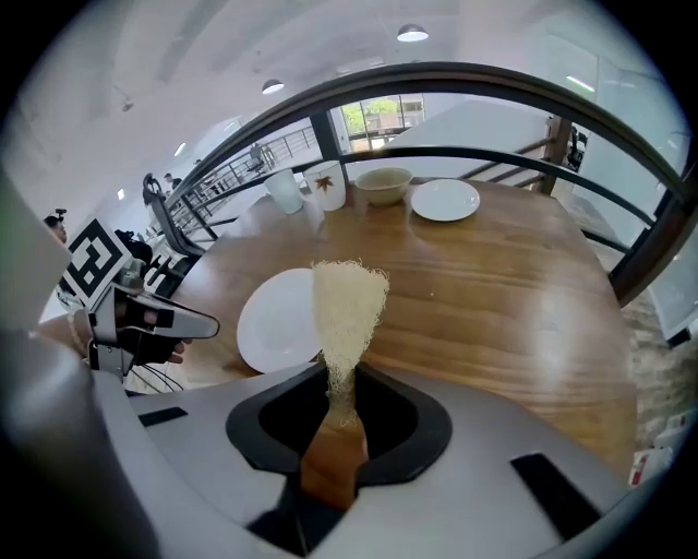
<question>Depth reading at the spot at pixel 216,158? Answer in m.</question>
<answer>0.540</answer>
<question>The pale sponge @ 348,306 — depth? Answer in m.</question>
<answer>0.100</answer>
<question>Looking at this photo, what's the depth of the spot at pixel 357,205? Answer in m.</question>
<answer>0.343</answer>
<question>How far is the spot at pixel 357,205 to the pale sponge @ 348,306? Answer in m.</question>
<answer>0.304</answer>
<question>The spot at pixel 299,286 nearer to the lens than the spot at pixel 194,259? True or false?</question>
<answer>True</answer>
<question>So how far away from us is the spot at pixel 458,242 in this picture? Answer in m.</question>
<answer>0.216</answer>
<question>What's the z-distance of the spot at pixel 494,335 from the camera? Answer in m.</question>
<answer>0.135</answer>
